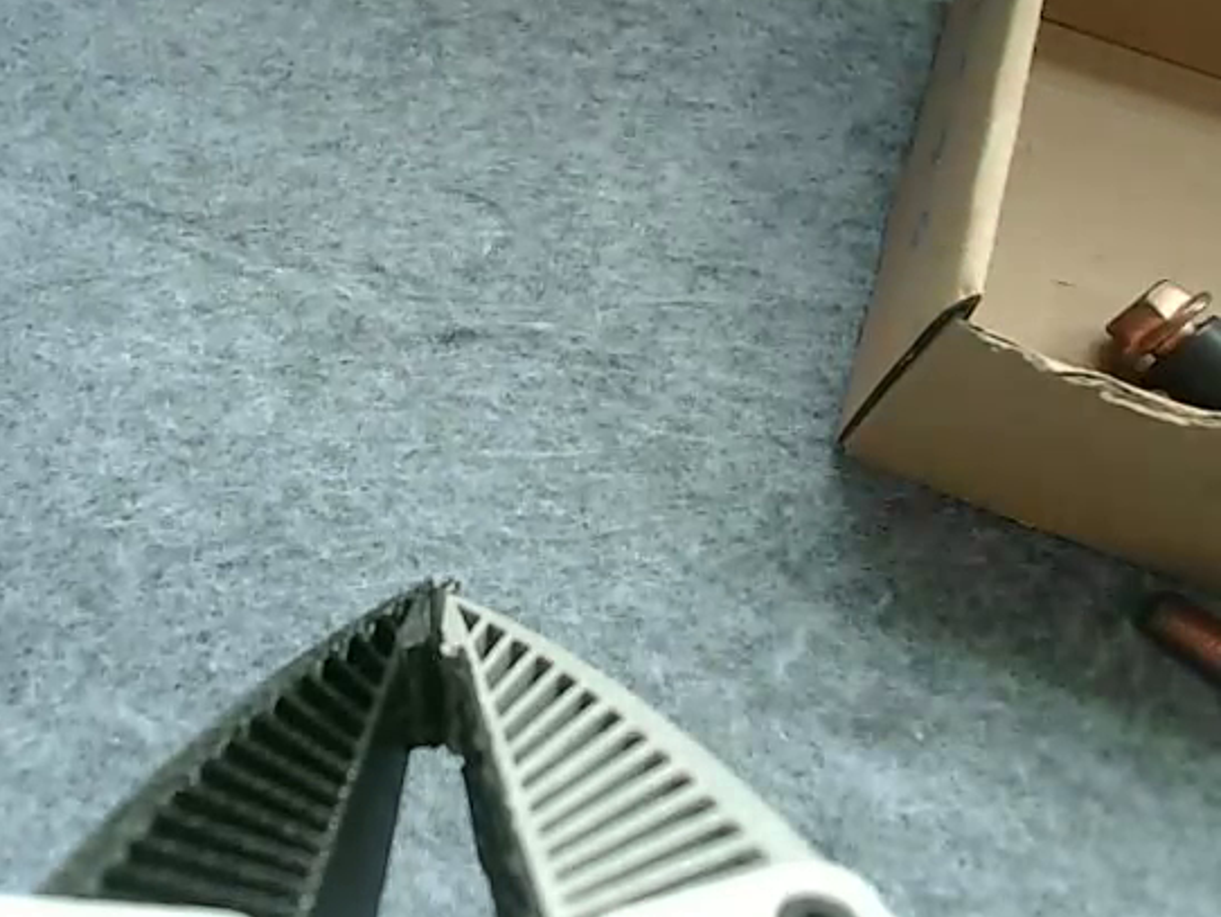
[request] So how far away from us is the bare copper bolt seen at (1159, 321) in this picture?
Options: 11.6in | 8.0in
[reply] 8.0in
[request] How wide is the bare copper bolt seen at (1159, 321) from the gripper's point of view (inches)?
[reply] 0.5in
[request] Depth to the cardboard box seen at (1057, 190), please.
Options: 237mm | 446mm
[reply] 237mm
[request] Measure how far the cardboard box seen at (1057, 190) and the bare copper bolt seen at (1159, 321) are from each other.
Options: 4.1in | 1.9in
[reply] 1.9in
